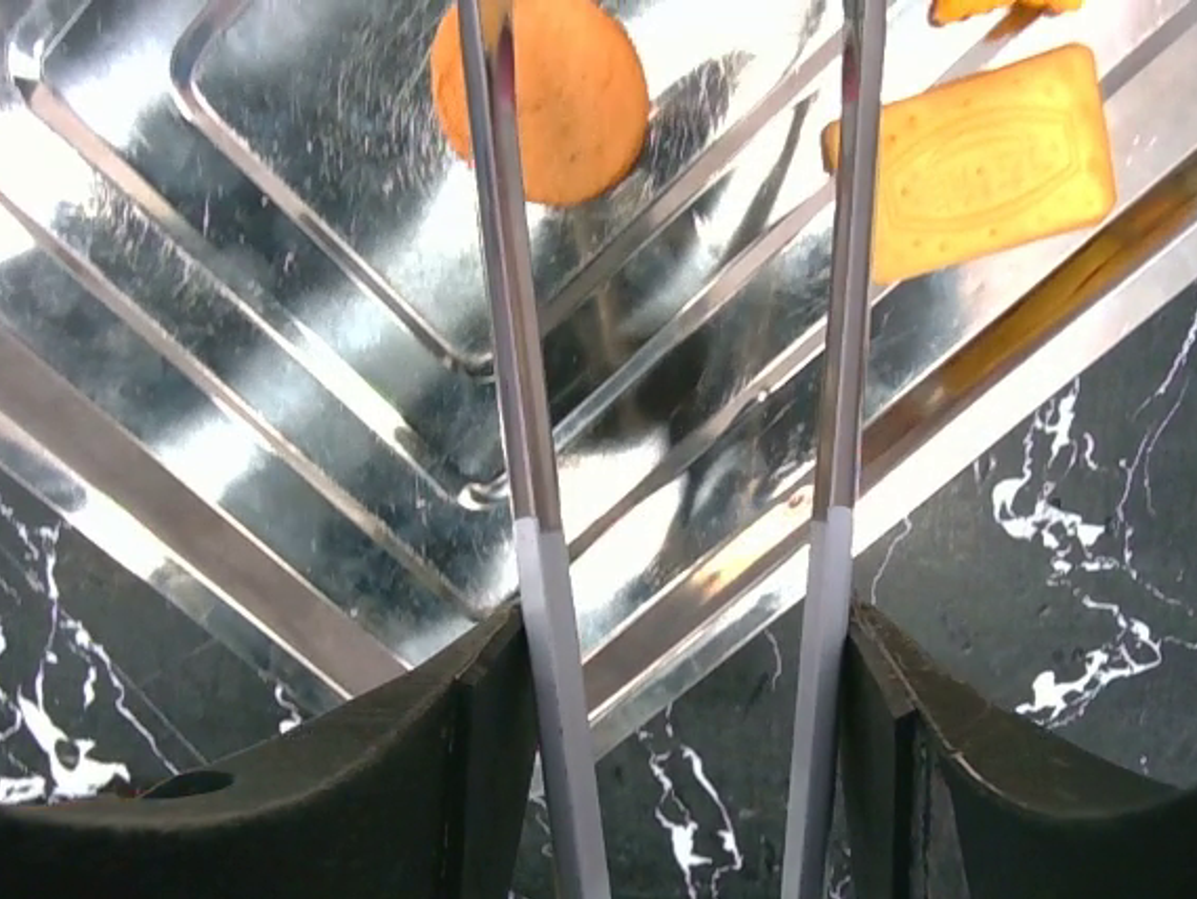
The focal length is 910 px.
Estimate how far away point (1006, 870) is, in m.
0.054
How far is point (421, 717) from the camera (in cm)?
9.3
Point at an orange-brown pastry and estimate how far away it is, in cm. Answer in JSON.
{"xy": [996, 177], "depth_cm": 18.7}
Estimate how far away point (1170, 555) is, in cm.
23.2
